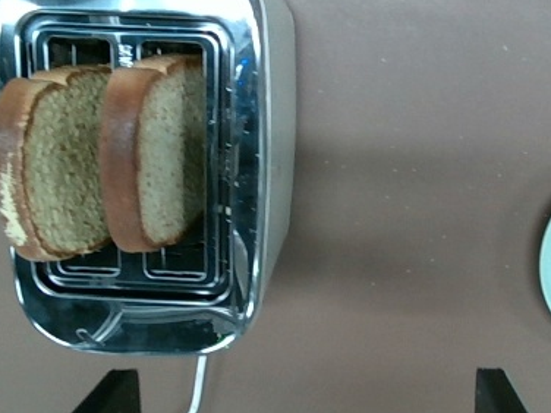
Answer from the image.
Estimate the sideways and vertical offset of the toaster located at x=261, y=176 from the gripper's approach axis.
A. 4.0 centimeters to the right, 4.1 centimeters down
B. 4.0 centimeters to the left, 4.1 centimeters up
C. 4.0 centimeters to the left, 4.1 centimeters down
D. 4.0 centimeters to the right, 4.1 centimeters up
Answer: B
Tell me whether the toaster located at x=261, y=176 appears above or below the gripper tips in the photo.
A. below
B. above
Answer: B
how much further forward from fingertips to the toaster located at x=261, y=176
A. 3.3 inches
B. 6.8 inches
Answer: B
